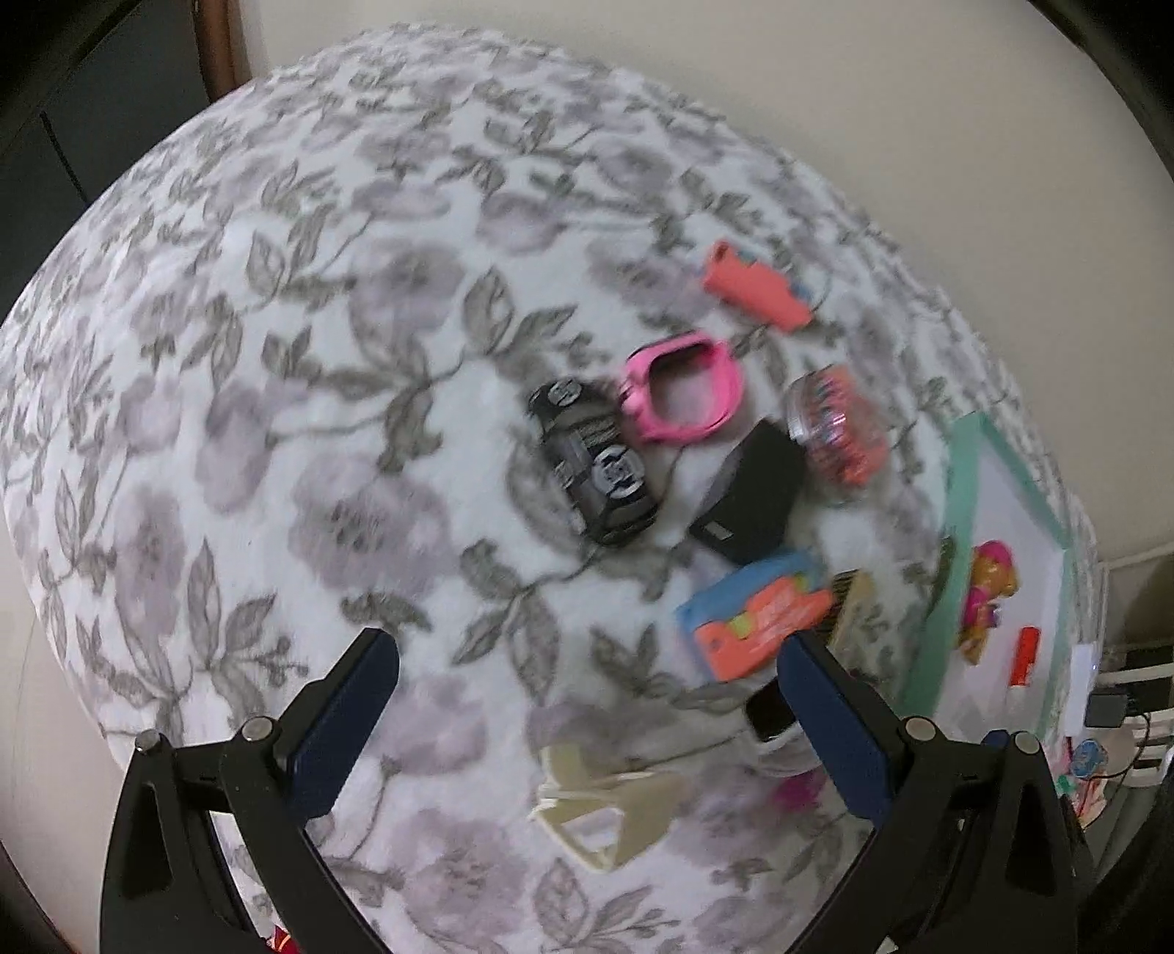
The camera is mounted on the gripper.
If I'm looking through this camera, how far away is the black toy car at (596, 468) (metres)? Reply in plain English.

The black toy car at (596, 468) appears at a camera distance of 0.167 m.

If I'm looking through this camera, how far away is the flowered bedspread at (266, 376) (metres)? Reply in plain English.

The flowered bedspread at (266, 376) appears at a camera distance of 0.174 m.

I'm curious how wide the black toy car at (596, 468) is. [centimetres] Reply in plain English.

The width of the black toy car at (596, 468) is 3.2 cm.

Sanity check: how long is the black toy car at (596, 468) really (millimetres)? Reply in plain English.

Lengthwise, the black toy car at (596, 468) comes in at around 74 mm.

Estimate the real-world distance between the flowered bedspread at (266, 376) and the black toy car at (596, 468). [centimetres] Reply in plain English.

Between the flowered bedspread at (266, 376) and the black toy car at (596, 468), the distance is 16.7 cm.

